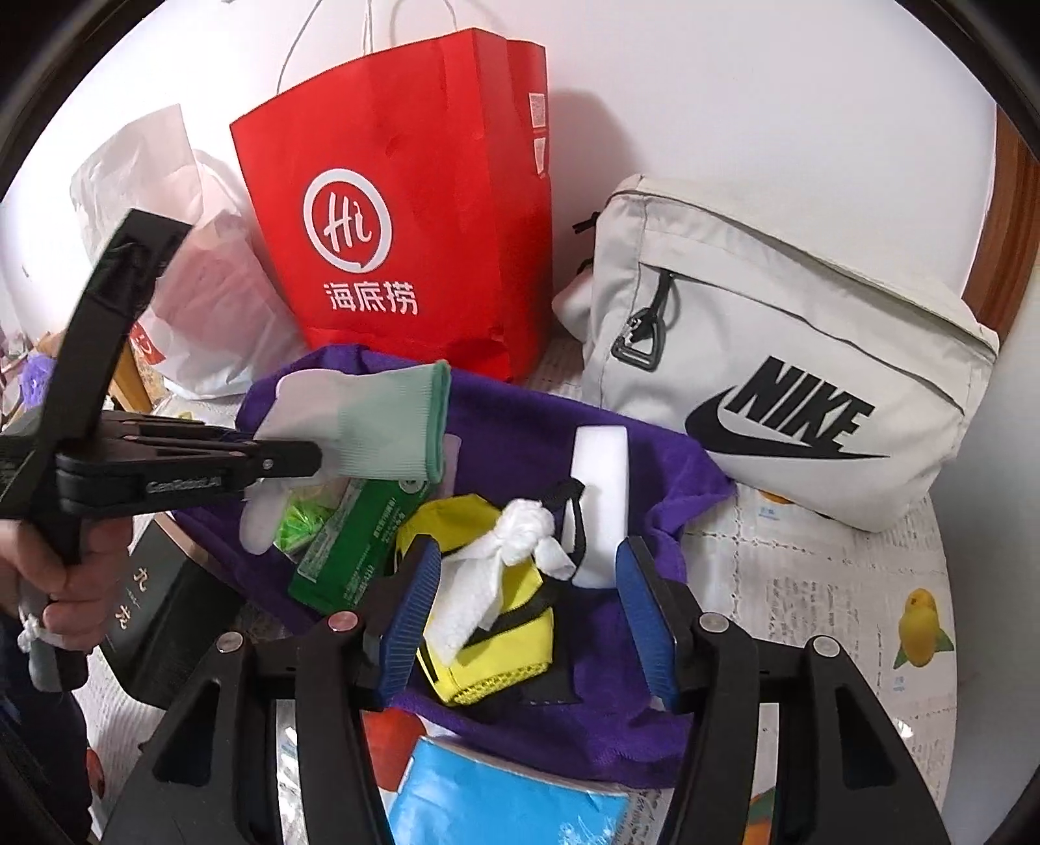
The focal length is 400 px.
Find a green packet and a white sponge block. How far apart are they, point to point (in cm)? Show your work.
Green packet: at (351, 546), depth ≈ 21.9 cm
White sponge block: at (601, 447), depth ≈ 21.8 cm
Gap in the image plane ≈ 15.8 cm
Depth gap = 21.9 − 21.8 = 0.1 cm
Distance = √(gap in the image plane² + depth gap²) = √(15.8² + 0.1²) = 15.8 cm
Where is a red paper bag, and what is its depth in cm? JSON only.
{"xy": [398, 174], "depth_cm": 19.7}
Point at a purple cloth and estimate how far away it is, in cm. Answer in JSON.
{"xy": [518, 435], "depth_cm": 29.0}
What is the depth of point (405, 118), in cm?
16.9
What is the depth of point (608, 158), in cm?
27.1
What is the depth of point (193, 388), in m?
0.315
